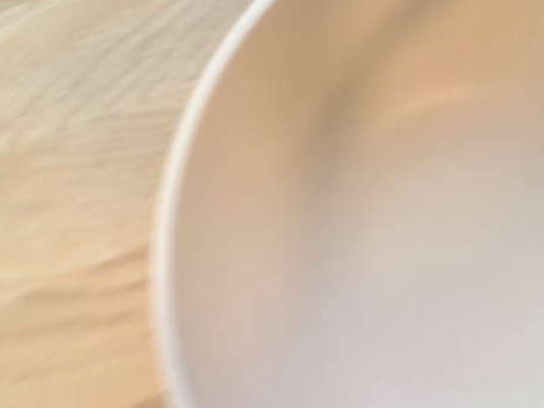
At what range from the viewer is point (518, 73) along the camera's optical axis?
0.804ft

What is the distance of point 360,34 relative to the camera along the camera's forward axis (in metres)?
0.217

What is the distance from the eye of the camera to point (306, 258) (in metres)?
0.230

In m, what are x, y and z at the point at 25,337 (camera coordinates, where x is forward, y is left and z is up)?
(0.251, 0.083, -0.045)

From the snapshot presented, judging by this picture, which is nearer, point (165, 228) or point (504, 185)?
point (165, 228)

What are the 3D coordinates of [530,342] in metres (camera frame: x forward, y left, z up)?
(0.240, -0.086, -0.046)

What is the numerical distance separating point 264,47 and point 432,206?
3.61 inches

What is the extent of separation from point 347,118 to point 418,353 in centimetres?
8.1

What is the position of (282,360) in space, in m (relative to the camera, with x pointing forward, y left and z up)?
(0.214, -0.003, -0.046)

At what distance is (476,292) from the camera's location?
242mm

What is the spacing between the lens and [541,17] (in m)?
0.232

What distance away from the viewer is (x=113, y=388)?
0.248 metres

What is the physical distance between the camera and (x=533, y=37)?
237mm

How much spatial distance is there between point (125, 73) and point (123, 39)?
13mm

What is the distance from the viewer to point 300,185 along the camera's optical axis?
0.230 metres

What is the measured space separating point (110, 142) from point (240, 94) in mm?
86

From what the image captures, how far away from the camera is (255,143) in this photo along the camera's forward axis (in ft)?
0.674

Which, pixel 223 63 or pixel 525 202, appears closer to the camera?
pixel 223 63

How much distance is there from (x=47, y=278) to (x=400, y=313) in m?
0.121

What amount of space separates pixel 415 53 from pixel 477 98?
0.102ft
